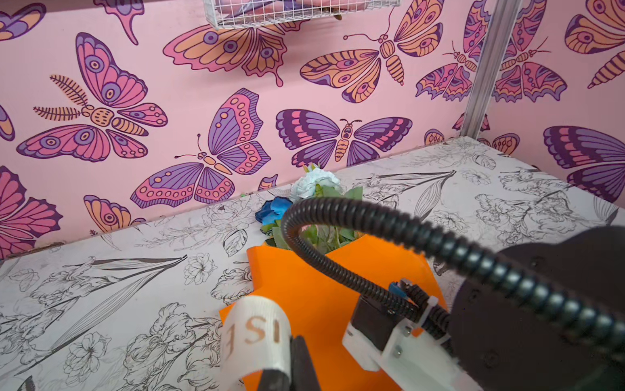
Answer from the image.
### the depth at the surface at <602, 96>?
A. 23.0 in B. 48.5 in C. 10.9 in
A. 23.0 in

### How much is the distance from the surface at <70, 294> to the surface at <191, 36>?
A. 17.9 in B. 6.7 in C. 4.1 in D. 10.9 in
A. 17.9 in

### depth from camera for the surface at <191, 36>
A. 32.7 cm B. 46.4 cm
B. 46.4 cm

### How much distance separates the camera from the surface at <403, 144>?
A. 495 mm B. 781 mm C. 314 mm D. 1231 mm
B. 781 mm

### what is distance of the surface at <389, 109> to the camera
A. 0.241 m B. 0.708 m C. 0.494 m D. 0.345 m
B. 0.708 m

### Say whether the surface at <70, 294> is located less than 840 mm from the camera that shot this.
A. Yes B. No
A. Yes

